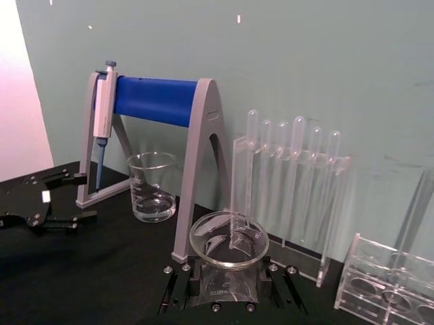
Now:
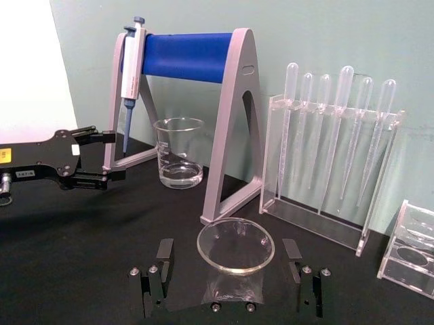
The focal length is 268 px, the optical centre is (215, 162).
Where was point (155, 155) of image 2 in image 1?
[128, 187]
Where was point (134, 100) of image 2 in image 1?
[107, 138]
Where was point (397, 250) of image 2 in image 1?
[350, 281]
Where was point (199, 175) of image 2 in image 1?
[172, 207]
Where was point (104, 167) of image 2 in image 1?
[77, 202]
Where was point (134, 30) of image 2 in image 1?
[106, 73]
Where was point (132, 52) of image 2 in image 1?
[104, 93]
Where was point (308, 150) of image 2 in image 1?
[272, 185]
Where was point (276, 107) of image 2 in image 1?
[240, 150]
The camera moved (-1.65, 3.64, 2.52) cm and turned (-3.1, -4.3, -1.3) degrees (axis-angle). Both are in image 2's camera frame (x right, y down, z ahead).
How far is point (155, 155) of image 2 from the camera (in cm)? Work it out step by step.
In image 1: (128, 187)
Lens distortion: small
Corrected for the turn = (128, 187) rotated by (3.1, 4.3, 1.3) degrees = (150, 170)
Disparity in y = 170 - 155 = 15 px
Pixels from centre = 170 - 162 = 8 px
Depth = (focal length · move down - pixels from centre · move ahead) / disparity = (268 · 3.64 - 8 · 2.52) / 15 = (975.52 - 20.16) / 15 = 955.36 / 15 = 63.7 cm
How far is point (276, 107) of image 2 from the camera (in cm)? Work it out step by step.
In image 1: (240, 150)
Lens distortion: small
Corrected for the turn = (240, 150) rotated by (3.1, 4.3, 1.3) degrees = (261, 136)
Disparity in y = 136 - 107 = 29 px
Pixels from centre = 136 - 162 = -26 px
Depth = (focal length · move down - pixels from centre · move ahead) / disparity = (268 · 3.64 - (-26) · 2.52) / 29 = (975.52 - (-65.52)) / 29 = 1041.04 / 29 = 35.9 cm
